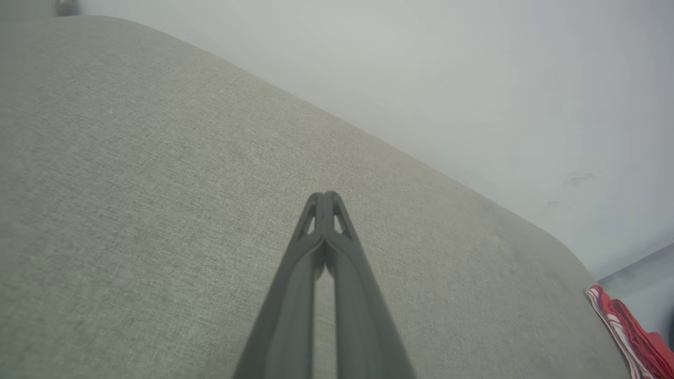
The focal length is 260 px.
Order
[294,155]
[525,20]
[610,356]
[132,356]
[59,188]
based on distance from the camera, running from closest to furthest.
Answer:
[132,356] < [59,188] < [294,155] < [610,356] < [525,20]

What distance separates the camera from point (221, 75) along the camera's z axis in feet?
1.229

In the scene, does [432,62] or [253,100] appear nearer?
[253,100]

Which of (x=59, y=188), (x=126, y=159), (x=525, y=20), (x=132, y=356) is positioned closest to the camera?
(x=132, y=356)

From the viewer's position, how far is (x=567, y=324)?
338 millimetres

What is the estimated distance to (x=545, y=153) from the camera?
69.3 cm

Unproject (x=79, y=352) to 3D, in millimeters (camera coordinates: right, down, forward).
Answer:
(-136, 90, 125)

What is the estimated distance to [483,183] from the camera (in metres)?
0.767

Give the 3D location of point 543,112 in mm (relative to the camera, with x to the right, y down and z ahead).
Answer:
(514, -172, 630)

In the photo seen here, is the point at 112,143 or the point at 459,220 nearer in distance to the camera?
the point at 112,143

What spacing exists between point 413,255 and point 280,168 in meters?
0.173

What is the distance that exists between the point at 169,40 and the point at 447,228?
0.503 metres

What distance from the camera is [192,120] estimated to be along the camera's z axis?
270mm

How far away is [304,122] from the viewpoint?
0.381 meters

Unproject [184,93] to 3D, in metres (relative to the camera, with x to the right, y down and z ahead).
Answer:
(-0.179, -0.103, 0.297)

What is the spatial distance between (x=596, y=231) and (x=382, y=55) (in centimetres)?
93.2

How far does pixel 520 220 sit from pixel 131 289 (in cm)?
64.0

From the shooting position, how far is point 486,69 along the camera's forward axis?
587mm

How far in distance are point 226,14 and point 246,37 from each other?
0.061 metres

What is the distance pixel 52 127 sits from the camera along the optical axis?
7.54 inches

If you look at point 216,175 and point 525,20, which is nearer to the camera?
point 216,175

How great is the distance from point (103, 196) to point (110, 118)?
9.1 cm

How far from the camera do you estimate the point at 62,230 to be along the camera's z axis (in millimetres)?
151
